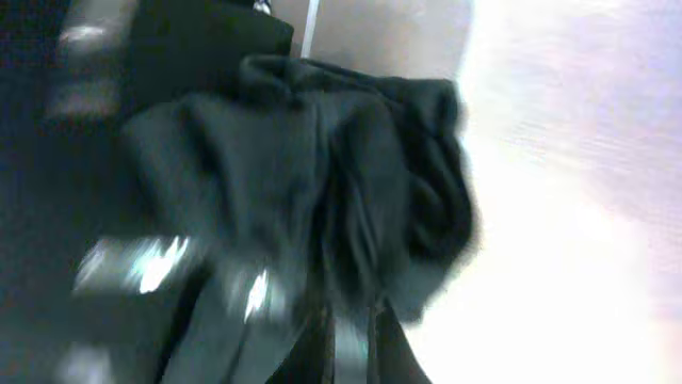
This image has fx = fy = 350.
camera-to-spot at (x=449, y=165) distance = 15.9 cm
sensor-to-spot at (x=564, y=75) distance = 16.8 cm
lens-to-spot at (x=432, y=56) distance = 16.0 cm
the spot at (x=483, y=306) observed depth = 20.3 cm
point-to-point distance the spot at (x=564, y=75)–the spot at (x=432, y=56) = 6.8 cm
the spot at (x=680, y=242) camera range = 19.9 cm
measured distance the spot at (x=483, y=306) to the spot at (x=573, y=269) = 5.7 cm
